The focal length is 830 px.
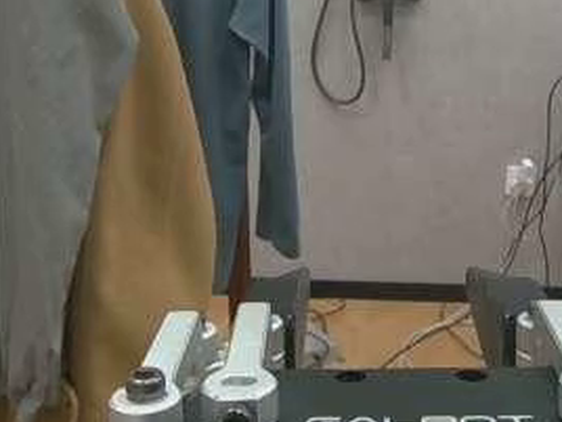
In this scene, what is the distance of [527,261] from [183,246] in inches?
68.81

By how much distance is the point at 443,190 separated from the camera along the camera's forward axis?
95.53 inches

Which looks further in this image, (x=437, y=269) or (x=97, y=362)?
(x=437, y=269)

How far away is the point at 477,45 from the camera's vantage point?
7.466ft

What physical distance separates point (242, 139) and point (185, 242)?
0.464 meters

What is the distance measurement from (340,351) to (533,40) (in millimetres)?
1010

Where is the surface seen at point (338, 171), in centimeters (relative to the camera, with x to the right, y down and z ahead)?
(17.5, -12.0, 245.7)

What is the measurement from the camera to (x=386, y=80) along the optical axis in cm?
234.9

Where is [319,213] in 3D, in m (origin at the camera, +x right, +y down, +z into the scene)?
(0.121, 0.004, 2.507)

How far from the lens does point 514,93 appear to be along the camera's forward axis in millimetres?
2303

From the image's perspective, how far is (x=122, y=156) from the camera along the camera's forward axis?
0.821 m

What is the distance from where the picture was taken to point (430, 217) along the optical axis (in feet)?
8.067

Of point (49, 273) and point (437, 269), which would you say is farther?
point (437, 269)

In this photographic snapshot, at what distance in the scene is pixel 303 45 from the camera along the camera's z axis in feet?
7.586

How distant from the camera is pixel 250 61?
51.16 inches

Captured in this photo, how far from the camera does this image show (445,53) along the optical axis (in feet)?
7.539

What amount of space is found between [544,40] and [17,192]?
185.0cm

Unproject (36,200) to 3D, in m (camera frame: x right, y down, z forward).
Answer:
(-0.208, -0.011, 0.734)

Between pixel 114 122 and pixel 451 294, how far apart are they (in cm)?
185.5

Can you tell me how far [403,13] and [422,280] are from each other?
80.8 centimetres
